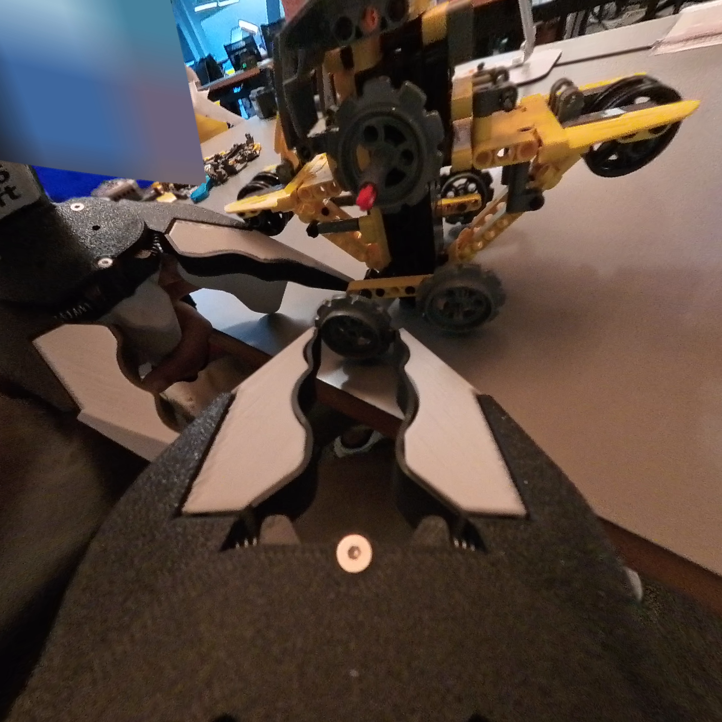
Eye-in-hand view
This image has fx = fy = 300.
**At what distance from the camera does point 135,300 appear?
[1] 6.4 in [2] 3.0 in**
1

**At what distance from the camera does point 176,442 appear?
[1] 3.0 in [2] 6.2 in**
1

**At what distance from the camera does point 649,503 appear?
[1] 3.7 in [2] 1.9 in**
1

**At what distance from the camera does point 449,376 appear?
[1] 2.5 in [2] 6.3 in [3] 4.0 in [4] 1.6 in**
3

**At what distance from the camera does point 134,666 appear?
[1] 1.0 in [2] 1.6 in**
2

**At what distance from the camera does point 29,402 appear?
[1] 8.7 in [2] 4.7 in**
1

